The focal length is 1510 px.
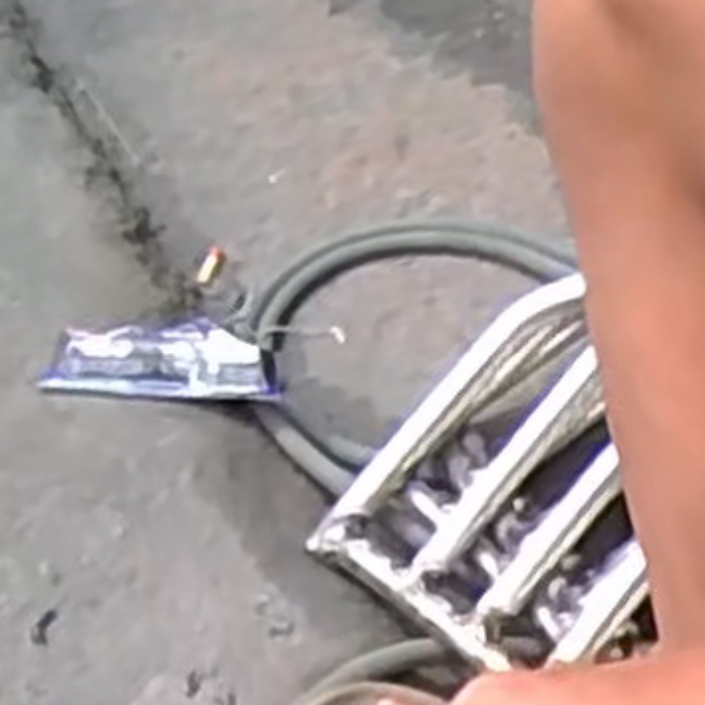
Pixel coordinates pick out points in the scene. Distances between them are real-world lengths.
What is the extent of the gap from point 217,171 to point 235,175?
0.083 ft

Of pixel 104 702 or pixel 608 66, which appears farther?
pixel 104 702

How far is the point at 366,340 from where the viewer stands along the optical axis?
1083 mm

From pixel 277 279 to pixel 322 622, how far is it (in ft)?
1.083

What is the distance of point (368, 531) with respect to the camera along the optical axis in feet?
2.932

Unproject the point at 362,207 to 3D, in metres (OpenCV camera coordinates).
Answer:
(0.008, -0.115, 1.190)

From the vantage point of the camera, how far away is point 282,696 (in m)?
0.823

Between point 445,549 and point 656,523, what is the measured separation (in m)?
0.323

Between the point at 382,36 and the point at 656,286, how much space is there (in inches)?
36.05

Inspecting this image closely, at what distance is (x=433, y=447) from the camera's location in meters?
0.933

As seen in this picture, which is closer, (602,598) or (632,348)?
(632,348)

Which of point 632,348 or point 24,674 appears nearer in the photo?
point 632,348

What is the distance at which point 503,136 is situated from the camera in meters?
1.244

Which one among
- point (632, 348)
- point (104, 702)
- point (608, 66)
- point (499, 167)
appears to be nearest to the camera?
point (608, 66)

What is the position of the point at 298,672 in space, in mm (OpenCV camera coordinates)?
(-28, 171, 834)

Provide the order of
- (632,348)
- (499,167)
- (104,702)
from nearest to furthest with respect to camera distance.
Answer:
(632,348), (104,702), (499,167)

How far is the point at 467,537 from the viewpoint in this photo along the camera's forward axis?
2.829 feet

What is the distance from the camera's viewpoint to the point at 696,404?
1.660 feet

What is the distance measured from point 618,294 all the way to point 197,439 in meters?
0.499

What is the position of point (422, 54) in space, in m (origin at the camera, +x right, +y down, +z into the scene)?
(0.063, -0.269, 1.346)

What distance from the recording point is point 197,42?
1.380m

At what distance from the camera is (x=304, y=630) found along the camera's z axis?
852 mm

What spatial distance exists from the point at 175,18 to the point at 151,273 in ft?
1.281
